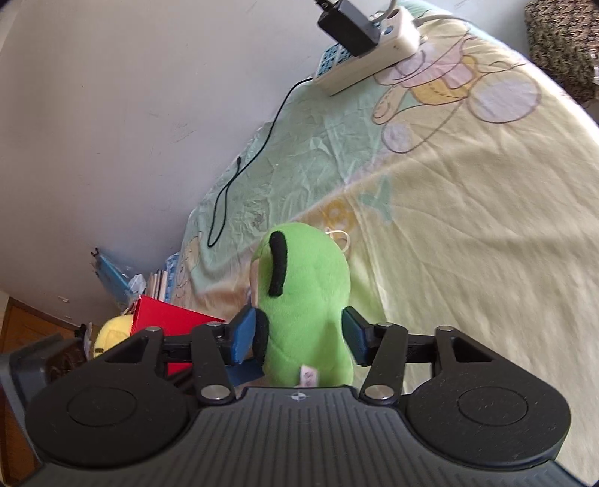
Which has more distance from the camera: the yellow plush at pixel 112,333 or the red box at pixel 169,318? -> the red box
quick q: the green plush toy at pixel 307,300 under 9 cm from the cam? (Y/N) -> N
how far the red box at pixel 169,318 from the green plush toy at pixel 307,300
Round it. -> about 22 cm
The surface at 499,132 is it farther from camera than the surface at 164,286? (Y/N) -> N
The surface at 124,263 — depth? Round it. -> about 101 cm
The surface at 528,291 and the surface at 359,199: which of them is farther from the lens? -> the surface at 359,199
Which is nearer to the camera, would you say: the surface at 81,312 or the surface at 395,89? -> the surface at 395,89
